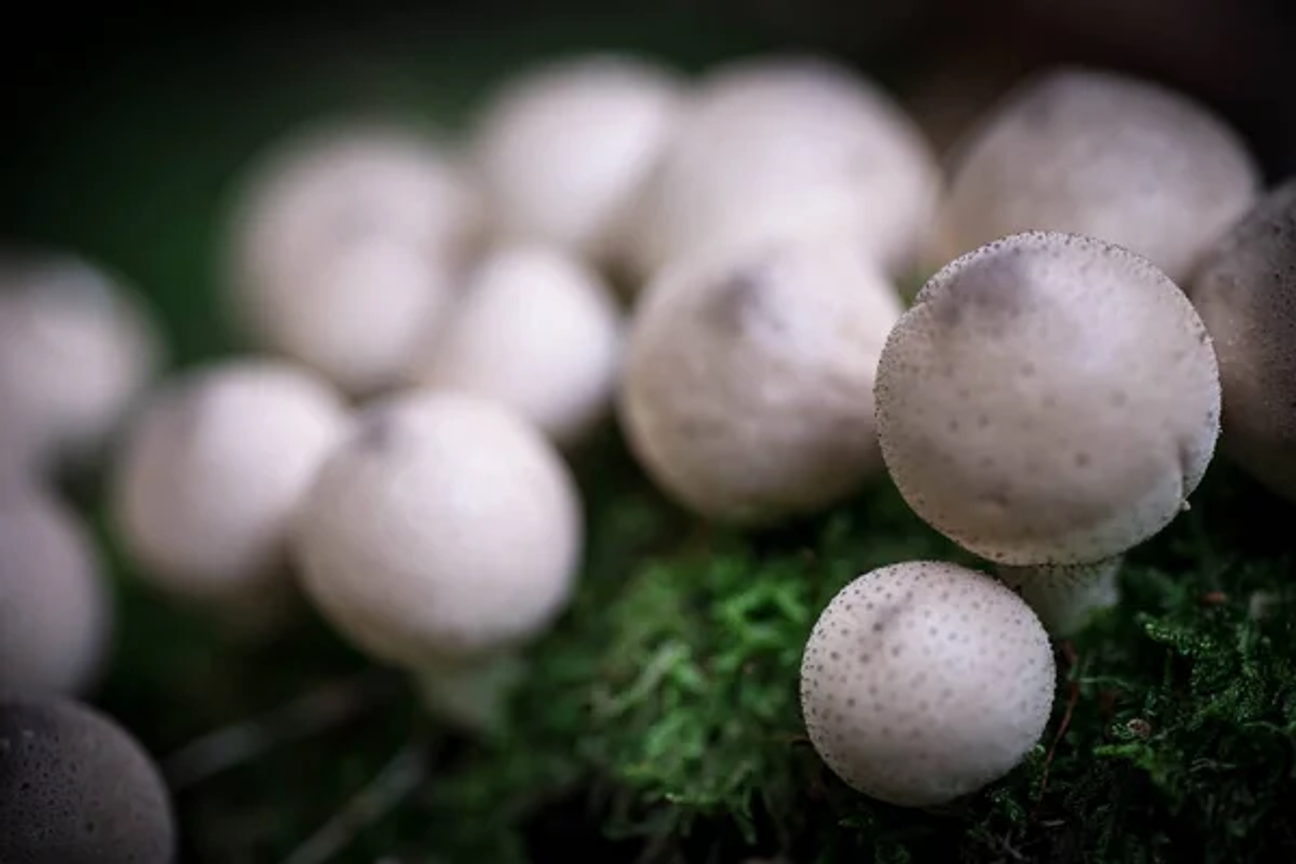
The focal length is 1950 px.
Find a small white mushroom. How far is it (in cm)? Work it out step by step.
Pixel: (1046, 400)
Endpoints: (878, 426), (1215, 370)
Apparent size = sqrt((1215 - 878)**2 + (426 - 370)**2) = 342 px
Real size ~ 2.5 cm
Depth = focal length * real size / apparent size = 1950 * 2.5 / 342 = 14.3 cm
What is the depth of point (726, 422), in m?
0.174
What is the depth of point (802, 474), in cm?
17.4
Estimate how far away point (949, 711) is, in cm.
14.1
